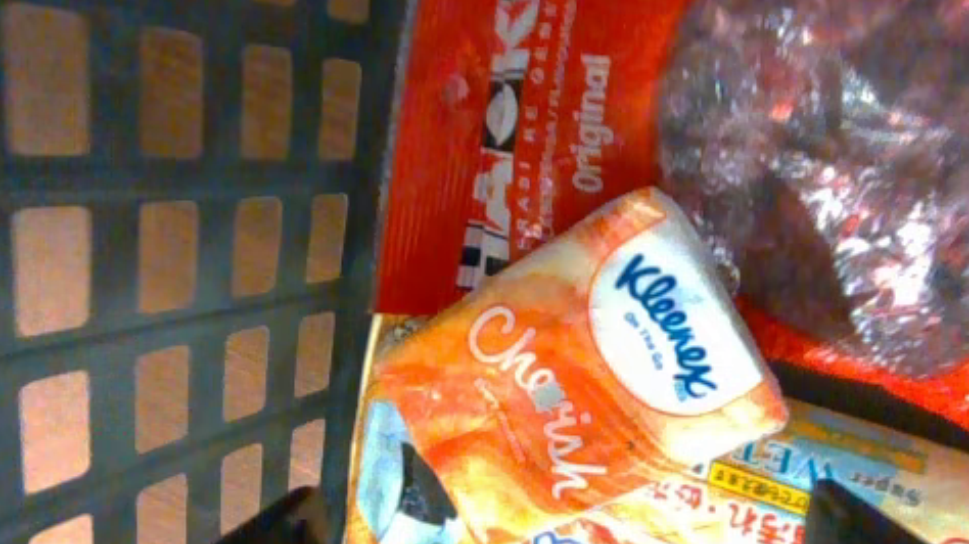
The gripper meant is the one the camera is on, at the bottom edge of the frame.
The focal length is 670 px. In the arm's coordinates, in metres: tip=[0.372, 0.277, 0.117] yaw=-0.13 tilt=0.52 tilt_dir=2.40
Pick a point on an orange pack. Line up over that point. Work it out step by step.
Orange pack: at (583, 379)
Spot straight below the gripper: (656, 423)
Error right in the picture ≈ -0.016 m
Error up in the picture ≈ 0.008 m
Picture right, in the arm's axes = (cos(yaw), sin(yaw)) = (cos(-0.13), sin(-0.13)) = (0.992, -0.130)
Picture up, in the arm's axes = (-sin(yaw), cos(yaw)) = (0.130, 0.992)
Move = error right × picture right + error up × picture up = -0.016 × (0.992, -0.130) + 0.008 × (0.130, 0.992) = (-0.015, 0.010) m
Target = tip + move = (0.372, 0.277) + (-0.015, 0.010) = (0.357, 0.287) m
Distance to move = √((-0.015)² + 0.010²) = 0.018 m
Already lined up (within 0.02 m)? 0.018 < 0.02, so yes
